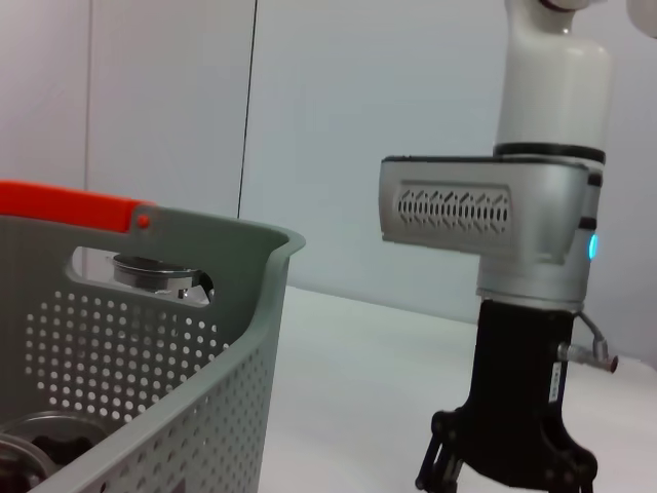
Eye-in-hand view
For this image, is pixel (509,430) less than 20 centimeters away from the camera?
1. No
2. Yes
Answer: 1.
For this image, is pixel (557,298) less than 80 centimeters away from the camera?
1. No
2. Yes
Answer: 2.
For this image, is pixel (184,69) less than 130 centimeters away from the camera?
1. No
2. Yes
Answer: 2.
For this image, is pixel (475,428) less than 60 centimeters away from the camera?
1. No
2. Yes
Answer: 2.
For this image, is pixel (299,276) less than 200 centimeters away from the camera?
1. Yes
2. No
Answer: 1.
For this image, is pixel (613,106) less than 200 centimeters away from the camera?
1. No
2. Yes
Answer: 2.
